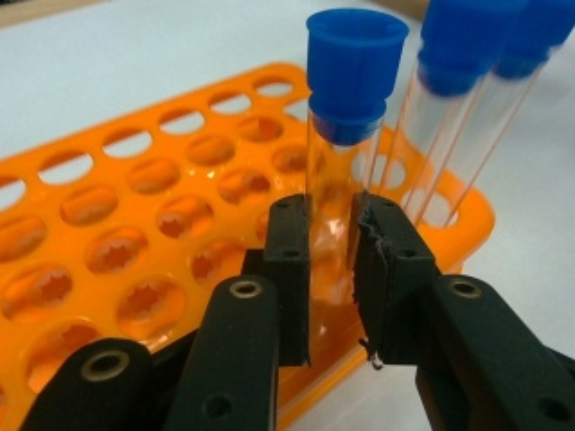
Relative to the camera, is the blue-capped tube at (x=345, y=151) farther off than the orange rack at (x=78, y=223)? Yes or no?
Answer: no
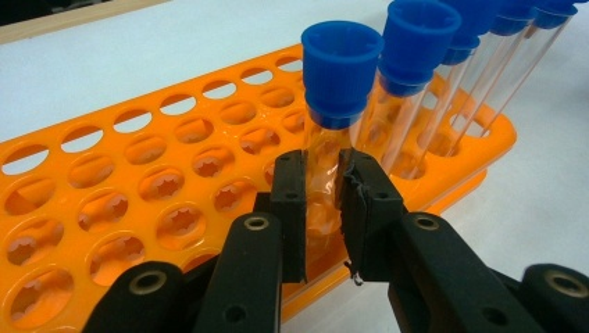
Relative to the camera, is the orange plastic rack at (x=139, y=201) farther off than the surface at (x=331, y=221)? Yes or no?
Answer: yes
